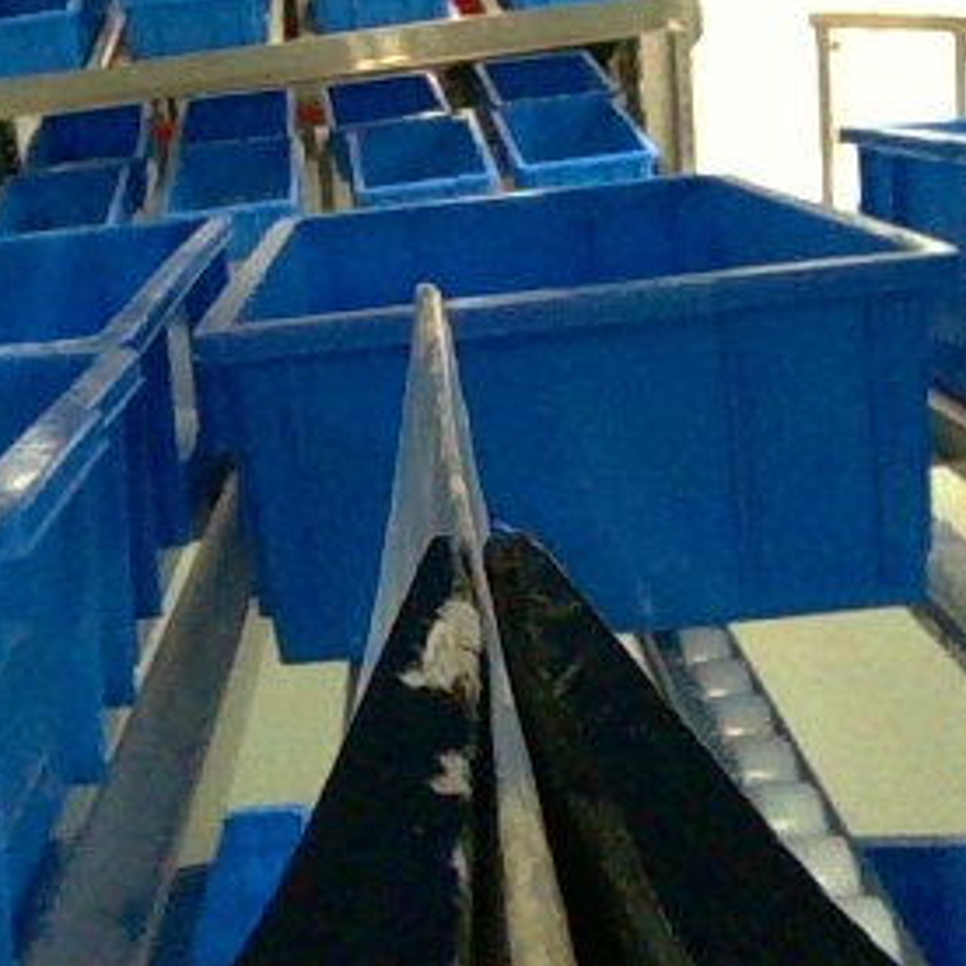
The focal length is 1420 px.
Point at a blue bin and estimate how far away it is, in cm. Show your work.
Pixel: (750, 495)
Edge pixels: (232, 451), (928, 375)
Size in pixels = sqrt((928 - 232)^2 + (451 - 375)^2) = 700 px
Real size ≈ 33.4 cm
Distance = focal length * real size / size in pixels = 1420 * 33.4 / 700 = 67.8 cm
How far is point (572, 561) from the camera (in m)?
0.666
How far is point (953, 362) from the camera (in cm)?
91.3
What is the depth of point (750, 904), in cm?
6.5
